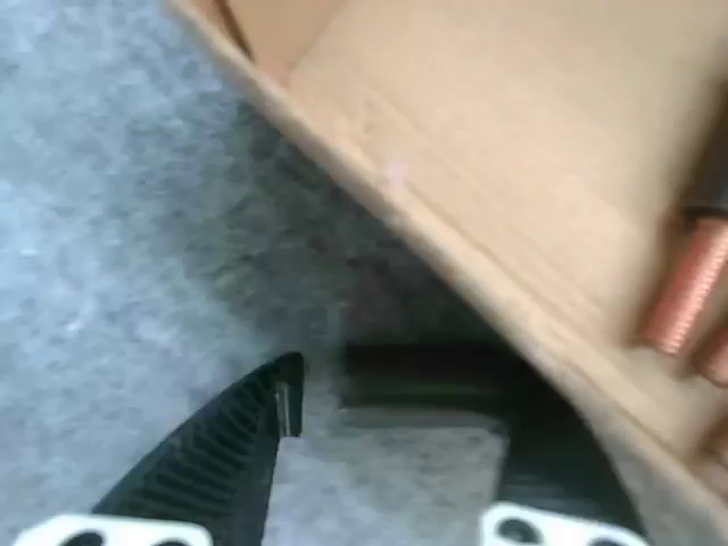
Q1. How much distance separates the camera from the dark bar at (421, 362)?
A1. 11.9 centimeters

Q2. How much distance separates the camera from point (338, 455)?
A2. 12.7 centimeters

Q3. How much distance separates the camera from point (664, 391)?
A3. 12.1 centimeters

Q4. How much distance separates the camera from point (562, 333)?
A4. 12.1 centimeters

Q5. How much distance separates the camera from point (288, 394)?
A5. 11.0 centimeters

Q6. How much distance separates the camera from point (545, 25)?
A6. 11.9 centimeters

